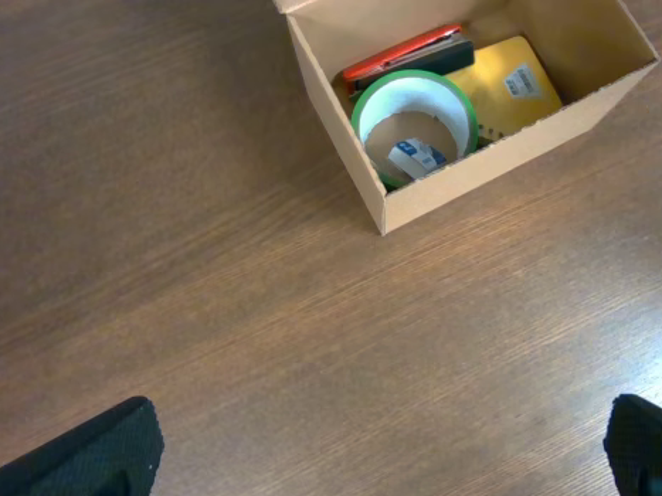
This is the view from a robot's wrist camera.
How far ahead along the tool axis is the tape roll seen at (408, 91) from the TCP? Around 29.3 cm forward.
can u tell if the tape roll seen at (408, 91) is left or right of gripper Going by the photo, right.
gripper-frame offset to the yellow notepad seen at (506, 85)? It's 9.2 cm right, 3.4 cm up and 31.2 cm forward.
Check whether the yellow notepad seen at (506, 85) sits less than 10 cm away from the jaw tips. No.
